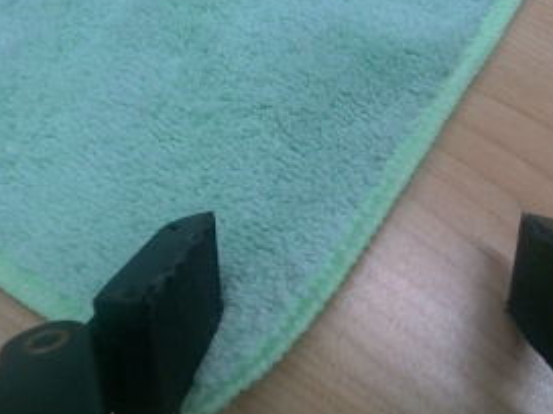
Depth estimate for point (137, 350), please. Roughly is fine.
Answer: Approximately 7cm.
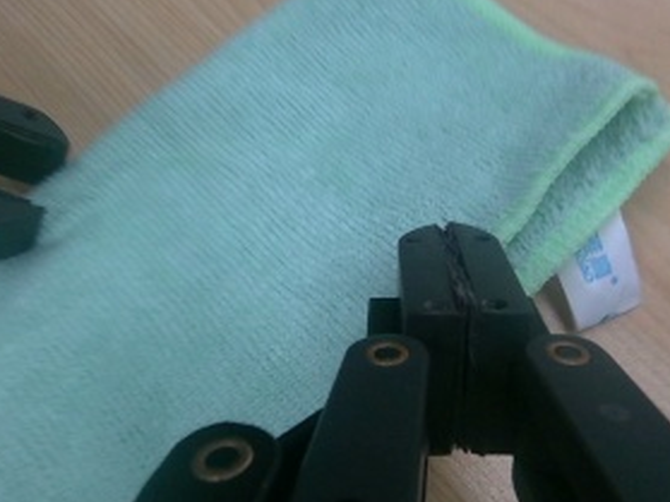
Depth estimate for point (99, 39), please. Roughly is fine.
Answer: Approximately 19cm.
